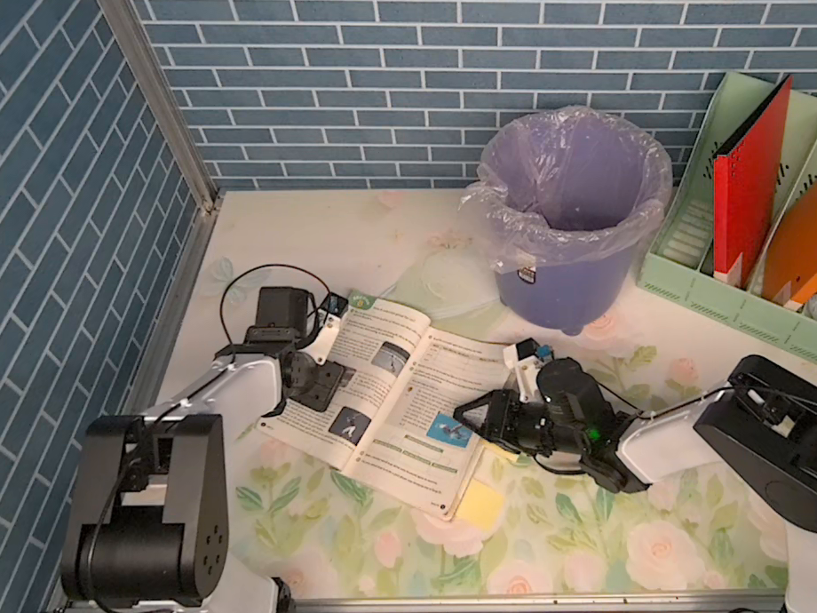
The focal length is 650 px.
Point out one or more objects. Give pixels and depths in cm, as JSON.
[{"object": "lower yellow sticky note", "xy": [481, 506], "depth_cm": 86.5}, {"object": "purple trash bin", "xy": [568, 195], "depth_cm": 104.5}, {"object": "green file organizer rack", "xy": [809, 135], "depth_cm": 102.8}, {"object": "clear plastic bin liner", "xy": [559, 184], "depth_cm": 102.5}, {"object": "red folder", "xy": [747, 169], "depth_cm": 88.4}]
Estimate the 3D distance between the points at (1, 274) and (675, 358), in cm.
89.4
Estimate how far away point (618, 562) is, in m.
0.82
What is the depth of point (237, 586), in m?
0.58
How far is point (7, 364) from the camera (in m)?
0.76
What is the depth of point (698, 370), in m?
1.00
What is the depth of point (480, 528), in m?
0.85
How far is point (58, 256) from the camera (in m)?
0.85
